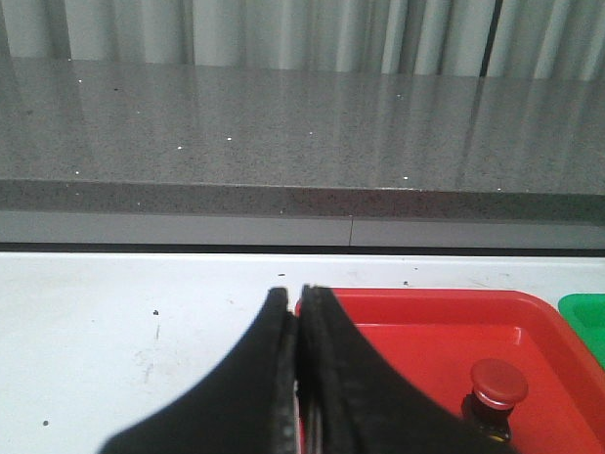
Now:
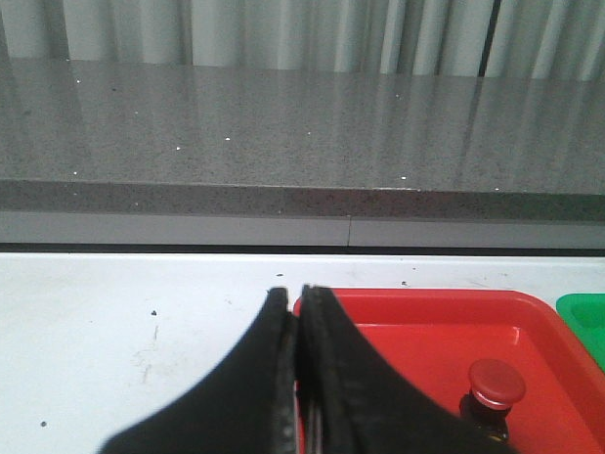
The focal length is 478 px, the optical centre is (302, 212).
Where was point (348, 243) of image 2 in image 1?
[350, 243]
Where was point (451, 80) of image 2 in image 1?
[452, 80]
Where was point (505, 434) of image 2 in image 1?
[508, 434]
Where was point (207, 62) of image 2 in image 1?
[209, 61]
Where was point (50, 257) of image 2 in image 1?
[51, 257]
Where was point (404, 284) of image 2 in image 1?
[405, 284]
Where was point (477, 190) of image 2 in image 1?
[479, 190]
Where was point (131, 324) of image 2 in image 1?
[132, 323]
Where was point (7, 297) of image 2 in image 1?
[8, 297]
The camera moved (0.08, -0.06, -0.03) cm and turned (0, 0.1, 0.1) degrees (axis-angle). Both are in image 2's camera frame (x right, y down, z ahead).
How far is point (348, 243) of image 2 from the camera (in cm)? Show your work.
Same point in image 1: (350, 243)
Lens distortion: small
Without the rotation = (350, 243) rotated by (0, -0.1, -0.1) degrees = (349, 243)
Shift in x = 349 - 348 = 1 px, too small to triangulate
Depth by eye ≈ 61.1 cm
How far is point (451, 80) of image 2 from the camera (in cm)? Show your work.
Same point in image 1: (452, 80)
Lens distortion: small
Without the rotation = (452, 80) rotated by (0, -0.1, -0.1) degrees = (451, 80)
Shift in x = 451 - 451 = 0 px, too small to triangulate
Depth by eye ≈ 111.3 cm
